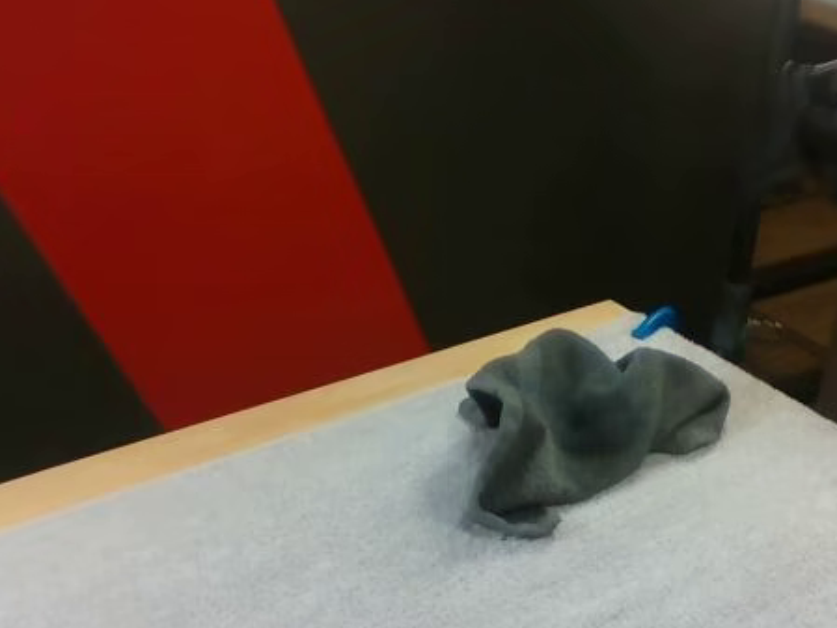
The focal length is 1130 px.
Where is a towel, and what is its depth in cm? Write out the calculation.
Position in the image: (575, 416)
Edge pixels: (536, 339), (615, 483)
Span in the image = √((615 - 536)² + (483 - 339)²) = 164 px
Actual span ≈ 10.7 cm
Depth = focal length · actual span / span in the image = 1130 · 10.7 / 164 = 73.7 cm
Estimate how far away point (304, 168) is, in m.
1.025
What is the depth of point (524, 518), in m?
0.688
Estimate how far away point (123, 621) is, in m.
0.600
